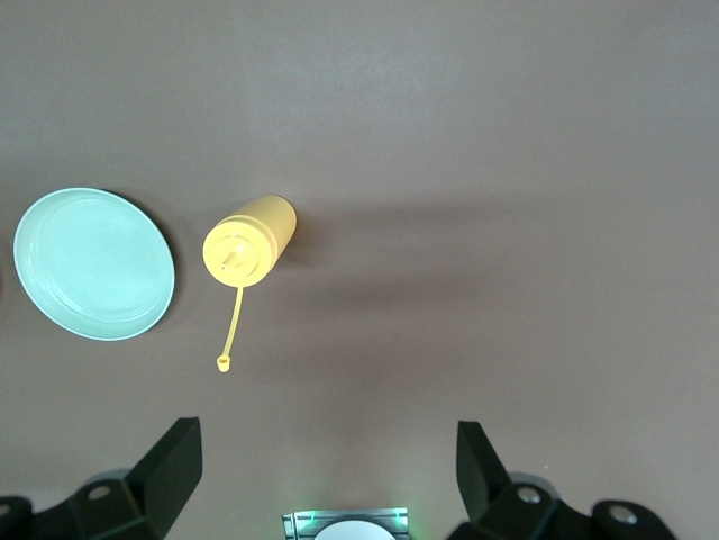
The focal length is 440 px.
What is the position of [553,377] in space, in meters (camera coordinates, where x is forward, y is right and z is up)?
(0.605, 0.267, -0.148)

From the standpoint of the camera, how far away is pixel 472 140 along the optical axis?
1.671 feet

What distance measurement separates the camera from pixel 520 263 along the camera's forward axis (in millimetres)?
555

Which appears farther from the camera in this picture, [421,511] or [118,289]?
[421,511]

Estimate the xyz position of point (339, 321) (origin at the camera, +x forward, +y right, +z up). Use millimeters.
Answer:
(584, -30, -66)

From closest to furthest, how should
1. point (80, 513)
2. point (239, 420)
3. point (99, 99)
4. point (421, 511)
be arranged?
point (80, 513) < point (99, 99) < point (239, 420) < point (421, 511)

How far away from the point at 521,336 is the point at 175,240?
1.552 ft

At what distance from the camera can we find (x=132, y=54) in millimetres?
489

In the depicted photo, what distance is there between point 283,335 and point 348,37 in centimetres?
37.6

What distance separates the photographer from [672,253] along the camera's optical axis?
54.7cm

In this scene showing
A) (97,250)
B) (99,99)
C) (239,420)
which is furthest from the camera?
(239,420)

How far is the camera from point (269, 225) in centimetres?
41.3

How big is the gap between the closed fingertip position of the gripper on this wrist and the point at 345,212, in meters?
0.398

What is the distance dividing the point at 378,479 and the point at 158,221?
49.0cm

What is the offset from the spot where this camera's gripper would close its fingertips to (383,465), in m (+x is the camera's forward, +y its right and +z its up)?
(0.492, 0.043, -0.233)

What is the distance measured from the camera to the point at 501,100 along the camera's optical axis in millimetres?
496

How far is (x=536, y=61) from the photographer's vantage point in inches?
18.98

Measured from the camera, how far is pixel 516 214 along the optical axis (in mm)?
535

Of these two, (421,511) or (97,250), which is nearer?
(97,250)

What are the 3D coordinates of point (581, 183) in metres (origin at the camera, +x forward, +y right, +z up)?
(0.523, 0.265, 0.106)

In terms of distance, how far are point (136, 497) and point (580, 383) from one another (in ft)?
2.043

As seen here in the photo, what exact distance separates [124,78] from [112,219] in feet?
0.552

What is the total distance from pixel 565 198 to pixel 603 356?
23.1cm

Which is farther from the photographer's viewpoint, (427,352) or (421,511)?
(421,511)

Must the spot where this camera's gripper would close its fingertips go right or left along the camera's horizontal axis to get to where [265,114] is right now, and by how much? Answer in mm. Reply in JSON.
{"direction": "left", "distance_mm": 102}

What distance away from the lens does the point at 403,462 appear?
2.145ft

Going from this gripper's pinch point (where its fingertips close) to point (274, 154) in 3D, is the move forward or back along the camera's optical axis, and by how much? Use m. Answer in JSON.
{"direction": "forward", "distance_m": 0.356}
